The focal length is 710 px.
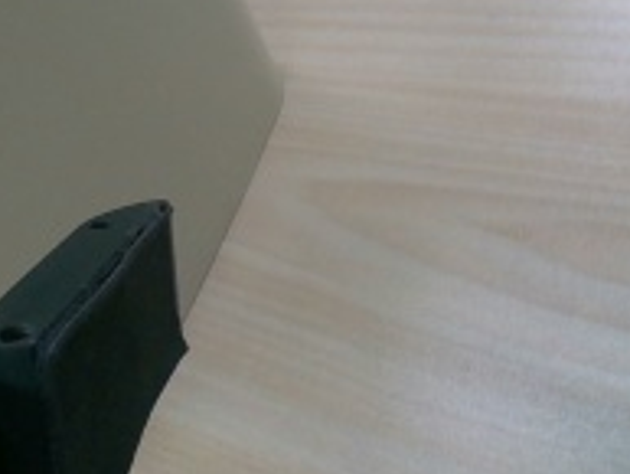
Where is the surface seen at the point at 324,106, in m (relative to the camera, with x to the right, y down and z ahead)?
(0.003, -0.037, 0.196)

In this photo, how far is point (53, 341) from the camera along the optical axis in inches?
2.71

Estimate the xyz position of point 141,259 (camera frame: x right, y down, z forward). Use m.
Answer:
(-0.021, 0.003, 0.089)

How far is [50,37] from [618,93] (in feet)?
0.41

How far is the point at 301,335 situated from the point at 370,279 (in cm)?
2.0

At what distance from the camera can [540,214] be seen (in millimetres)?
156

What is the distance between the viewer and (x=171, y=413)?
0.16 m

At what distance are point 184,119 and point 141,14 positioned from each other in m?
0.03

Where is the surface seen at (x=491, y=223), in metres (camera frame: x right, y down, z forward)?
(0.040, -0.003, 0.159)

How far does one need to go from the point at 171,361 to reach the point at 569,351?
0.263 ft

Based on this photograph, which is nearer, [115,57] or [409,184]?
[115,57]

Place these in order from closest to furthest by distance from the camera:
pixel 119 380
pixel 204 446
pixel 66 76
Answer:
1. pixel 119 380
2. pixel 66 76
3. pixel 204 446

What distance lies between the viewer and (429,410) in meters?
0.14

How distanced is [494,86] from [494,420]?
8.6 centimetres

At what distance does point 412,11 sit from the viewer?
204mm

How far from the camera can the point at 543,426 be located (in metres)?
0.13

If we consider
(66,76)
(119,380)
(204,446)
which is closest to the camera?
(119,380)

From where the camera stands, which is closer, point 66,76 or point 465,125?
point 66,76

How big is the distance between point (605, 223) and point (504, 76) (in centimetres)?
5.1

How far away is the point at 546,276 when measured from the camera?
0.15 metres

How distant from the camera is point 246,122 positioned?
0.613ft

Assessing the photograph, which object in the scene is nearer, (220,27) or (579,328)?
(579,328)

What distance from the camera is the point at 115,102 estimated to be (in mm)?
144
